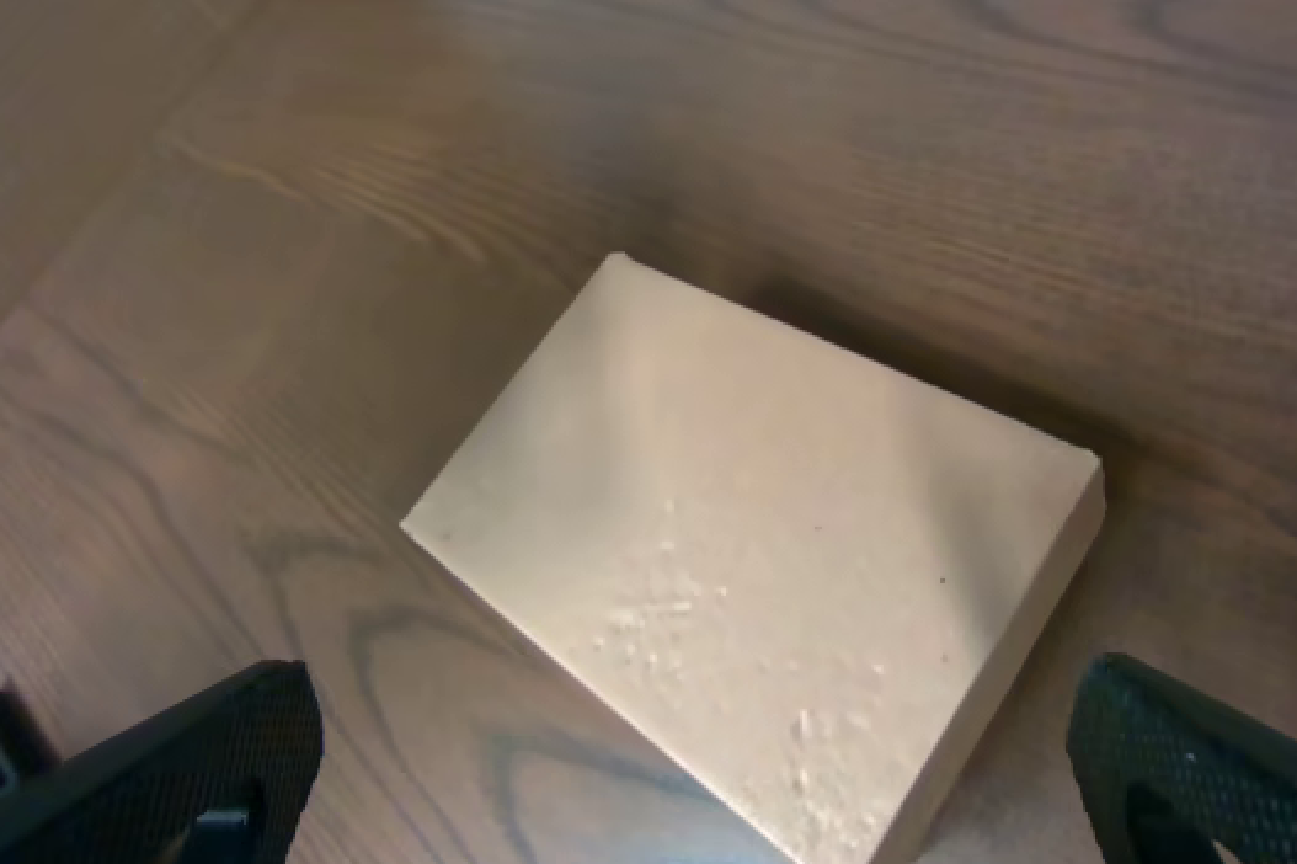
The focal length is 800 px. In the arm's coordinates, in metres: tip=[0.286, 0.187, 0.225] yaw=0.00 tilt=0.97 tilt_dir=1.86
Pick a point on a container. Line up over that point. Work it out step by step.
Container: at (766, 611)
Where the gripper would land: (886, 786)
Error right in the image ≈ -0.030 m
Error up in the image ≈ 0.047 m
Image right, in the arm's axes = (cos(yaw), sin(yaw)) = (cos(0.00), sin(0.00)) = (1.000, 0.000)
Image up, in the arm's axes = (-sin(yaw), cos(yaw)) = (0.000, 1.000)
Move = error right * image right + error up * image up = -0.030 * (1.000, 0.000) + 0.047 * (0.000, 1.000) = (-0.030, 0.047) m
Goal = tip + move = (0.286, 0.187) + (-0.030, 0.047) = (0.256, 0.234) m
Distance to move = sqrt((-0.030)^2 + 0.047^2) = 0.056 m
Lined up already (within 0.02 m)? 0.056 >= 0.02, so no
